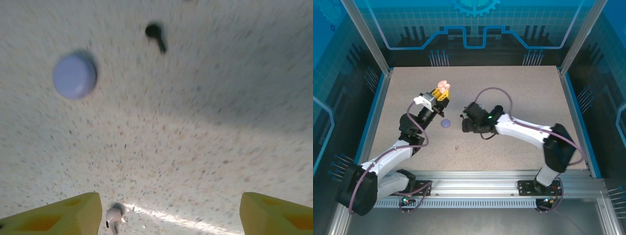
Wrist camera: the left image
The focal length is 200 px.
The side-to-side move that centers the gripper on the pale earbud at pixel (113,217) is 5.8 centimeters left.
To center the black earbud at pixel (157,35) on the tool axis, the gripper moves 1.2 centimeters left and 6.4 centimeters up.
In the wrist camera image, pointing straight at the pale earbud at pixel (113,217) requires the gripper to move down.
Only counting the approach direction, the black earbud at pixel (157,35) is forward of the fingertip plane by 15.3 centimeters.
